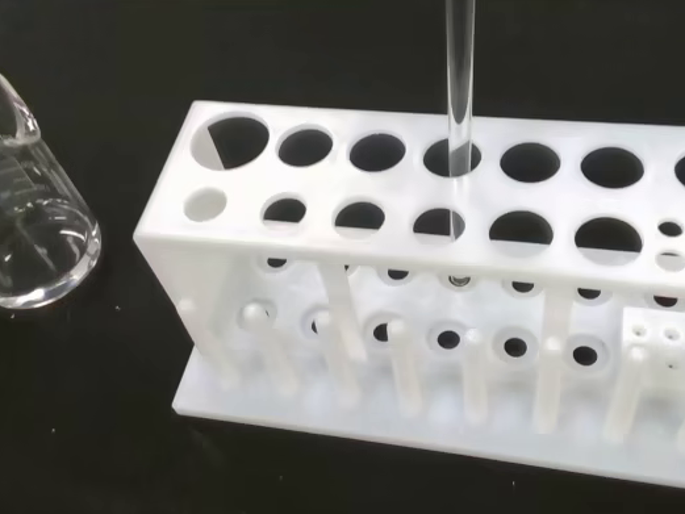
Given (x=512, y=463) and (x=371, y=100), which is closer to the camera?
(x=512, y=463)

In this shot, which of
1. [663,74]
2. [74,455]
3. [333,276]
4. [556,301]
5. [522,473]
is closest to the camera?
[556,301]

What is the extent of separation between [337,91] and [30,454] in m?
0.242

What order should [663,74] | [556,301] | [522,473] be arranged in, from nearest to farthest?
1. [556,301]
2. [522,473]
3. [663,74]

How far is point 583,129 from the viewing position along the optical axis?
0.961ft

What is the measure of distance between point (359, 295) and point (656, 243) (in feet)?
0.471

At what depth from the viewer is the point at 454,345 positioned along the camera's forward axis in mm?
346

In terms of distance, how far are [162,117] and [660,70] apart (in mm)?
276

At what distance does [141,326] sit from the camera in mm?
380

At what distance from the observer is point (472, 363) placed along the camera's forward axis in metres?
0.285

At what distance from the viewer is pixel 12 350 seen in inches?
15.11

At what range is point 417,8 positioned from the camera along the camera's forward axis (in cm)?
48.4

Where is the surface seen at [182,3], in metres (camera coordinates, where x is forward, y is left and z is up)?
(0.520, 0.102, 0.163)

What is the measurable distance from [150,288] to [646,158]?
23.4cm

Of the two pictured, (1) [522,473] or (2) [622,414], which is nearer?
(2) [622,414]

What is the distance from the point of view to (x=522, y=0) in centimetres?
47.4

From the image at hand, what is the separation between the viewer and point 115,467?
341 mm

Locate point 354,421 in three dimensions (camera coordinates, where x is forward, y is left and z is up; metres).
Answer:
(0.329, -0.005, -0.067)

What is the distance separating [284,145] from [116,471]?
0.499 ft

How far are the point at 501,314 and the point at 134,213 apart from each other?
0.198 metres

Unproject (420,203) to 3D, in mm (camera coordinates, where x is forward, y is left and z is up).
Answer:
(285, -28, 19)

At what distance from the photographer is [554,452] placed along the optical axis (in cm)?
30.8

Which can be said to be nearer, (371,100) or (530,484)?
(530,484)
